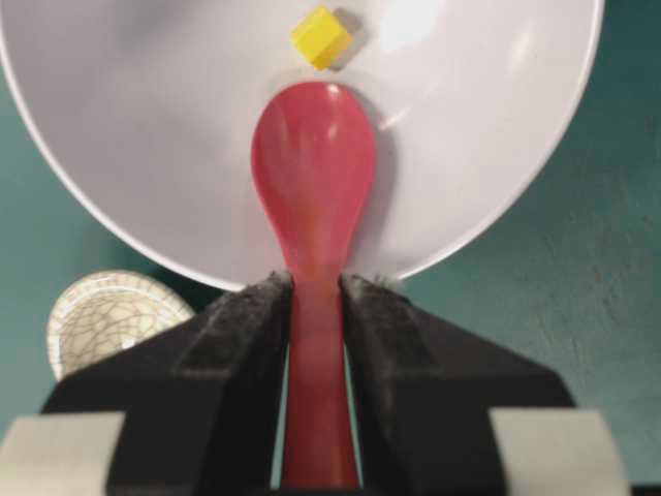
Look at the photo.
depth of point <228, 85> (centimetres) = 23
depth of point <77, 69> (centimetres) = 20
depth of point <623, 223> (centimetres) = 24
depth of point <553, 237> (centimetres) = 25
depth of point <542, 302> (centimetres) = 26
